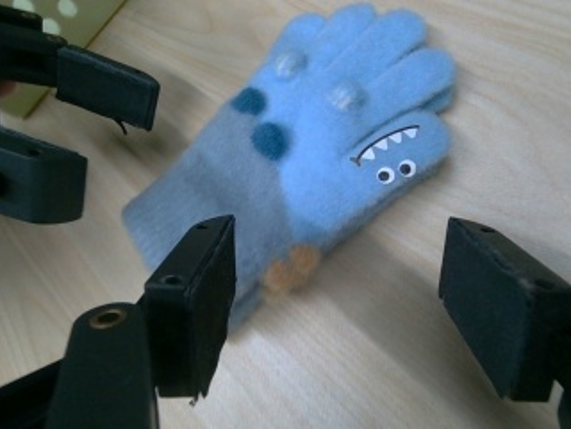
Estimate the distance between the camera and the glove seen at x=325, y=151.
~5 inches
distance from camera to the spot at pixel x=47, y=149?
~4 inches
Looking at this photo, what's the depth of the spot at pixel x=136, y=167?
~8 inches
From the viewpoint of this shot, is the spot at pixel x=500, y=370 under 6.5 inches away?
Yes
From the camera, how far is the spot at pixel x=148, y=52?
~9 inches
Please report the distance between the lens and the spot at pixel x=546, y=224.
~4 inches
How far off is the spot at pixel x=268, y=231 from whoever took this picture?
~5 inches
